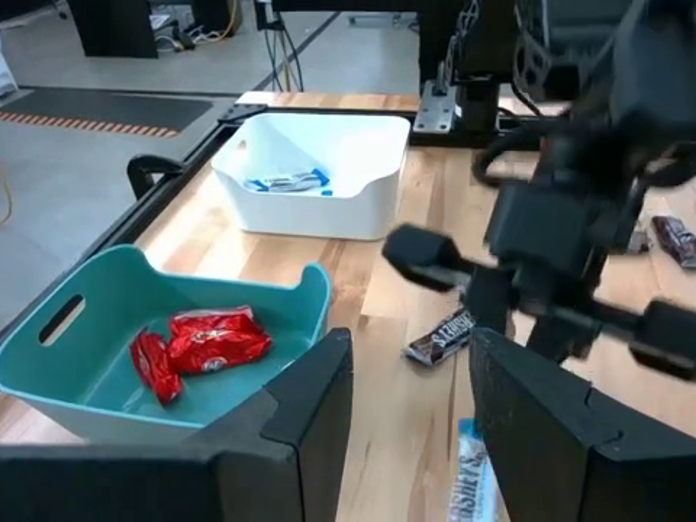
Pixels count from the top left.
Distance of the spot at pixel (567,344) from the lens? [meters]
The camera is 0.240 m from the spot at pixel (567,344).
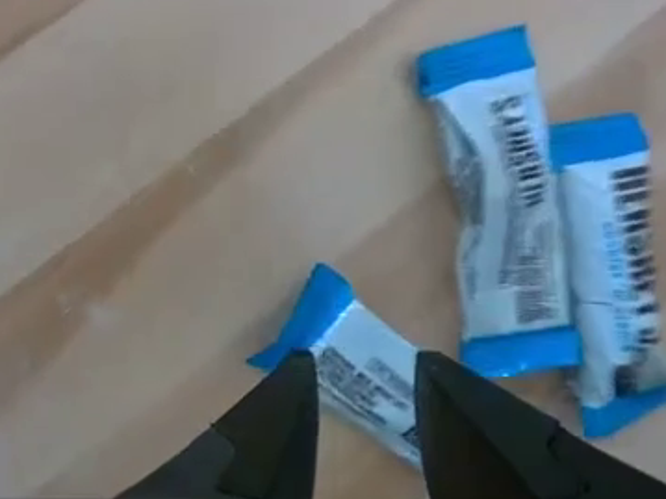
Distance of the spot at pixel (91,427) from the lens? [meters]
The camera is 0.157 m from the spot at pixel (91,427).
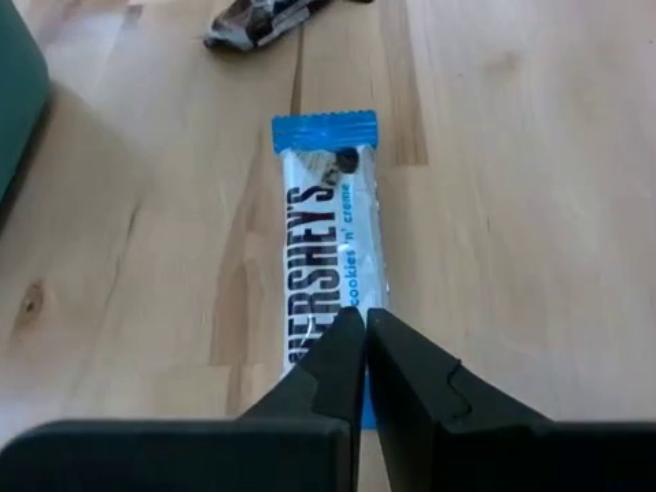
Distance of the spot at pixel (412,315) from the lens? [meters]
The camera is 0.117 m from the spot at pixel (412,315).
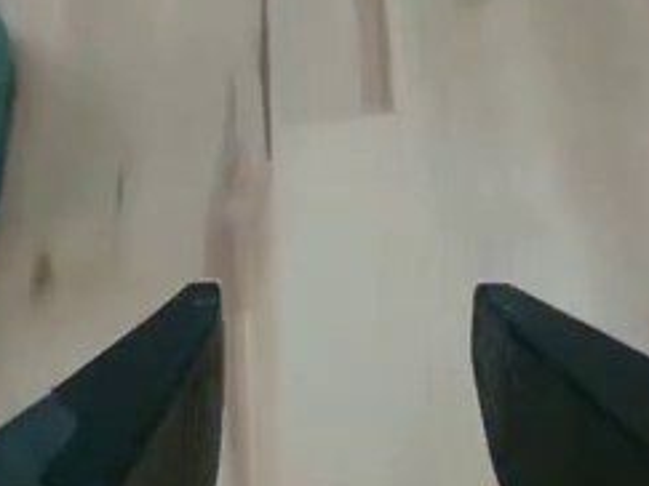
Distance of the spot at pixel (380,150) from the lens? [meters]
The camera is 0.287 m from the spot at pixel (380,150).
